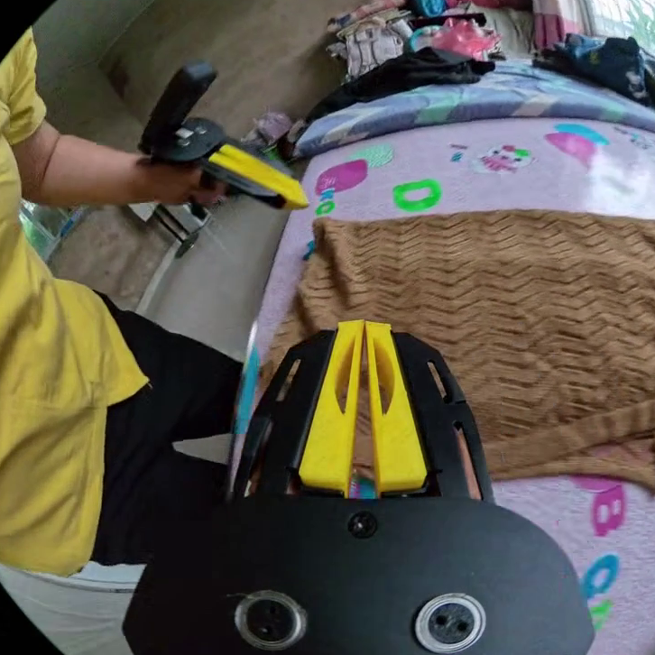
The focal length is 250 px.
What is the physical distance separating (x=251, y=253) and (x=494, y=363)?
2.134 metres

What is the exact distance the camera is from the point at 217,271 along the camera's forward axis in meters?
2.191

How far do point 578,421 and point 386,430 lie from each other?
197mm

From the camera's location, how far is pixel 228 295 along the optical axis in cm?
189.9

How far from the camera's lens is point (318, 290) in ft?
1.084

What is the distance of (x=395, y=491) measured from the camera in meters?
0.057

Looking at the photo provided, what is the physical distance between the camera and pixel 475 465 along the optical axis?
57mm

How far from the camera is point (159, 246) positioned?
2902 mm

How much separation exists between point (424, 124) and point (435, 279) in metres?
0.563

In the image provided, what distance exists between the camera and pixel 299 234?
0.453m

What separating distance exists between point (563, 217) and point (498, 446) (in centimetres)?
29.7

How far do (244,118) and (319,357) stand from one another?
361.0cm

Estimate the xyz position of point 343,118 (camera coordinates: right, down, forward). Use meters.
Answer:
(0.029, -0.645, 0.631)

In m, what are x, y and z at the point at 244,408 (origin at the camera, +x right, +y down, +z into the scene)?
(-0.109, 0.102, 0.310)

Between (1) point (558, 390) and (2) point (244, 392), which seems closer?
(1) point (558, 390)

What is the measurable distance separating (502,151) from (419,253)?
363 mm

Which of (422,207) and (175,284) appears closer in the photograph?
(422,207)

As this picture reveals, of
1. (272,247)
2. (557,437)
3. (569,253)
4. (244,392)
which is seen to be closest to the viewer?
(557,437)

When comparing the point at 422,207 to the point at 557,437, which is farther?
the point at 422,207

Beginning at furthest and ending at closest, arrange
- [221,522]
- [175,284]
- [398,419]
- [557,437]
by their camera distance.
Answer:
1. [175,284]
2. [557,437]
3. [398,419]
4. [221,522]

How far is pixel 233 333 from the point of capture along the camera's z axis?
5.405ft

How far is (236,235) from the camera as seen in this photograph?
7.816ft

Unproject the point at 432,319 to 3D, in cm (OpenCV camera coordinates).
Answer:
(10.3, -0.8, 23.6)
